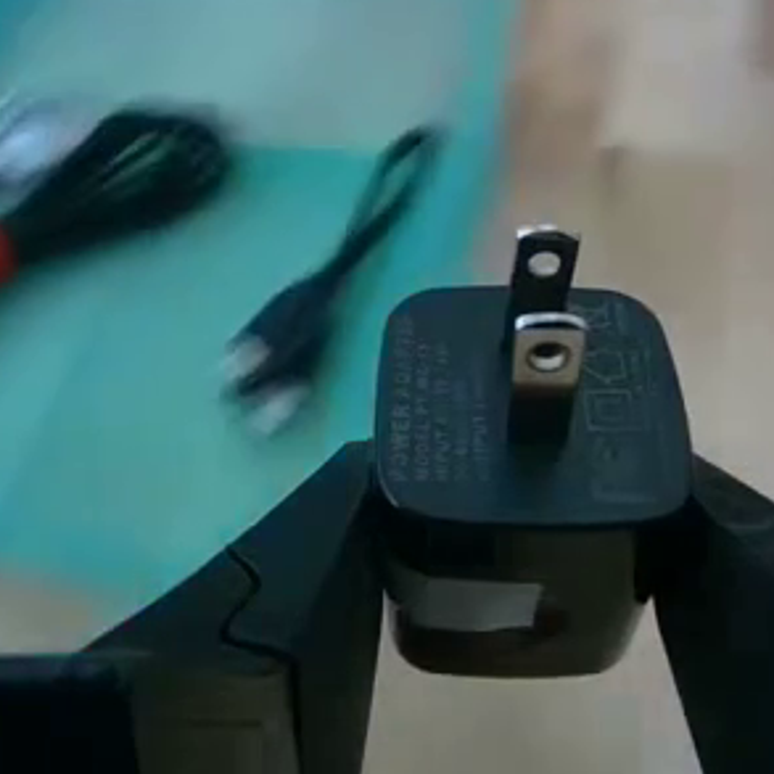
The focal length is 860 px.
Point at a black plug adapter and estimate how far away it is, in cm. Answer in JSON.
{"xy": [532, 455], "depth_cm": 8.8}
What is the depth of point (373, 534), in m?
0.09
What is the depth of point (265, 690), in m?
0.05
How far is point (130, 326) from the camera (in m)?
0.30
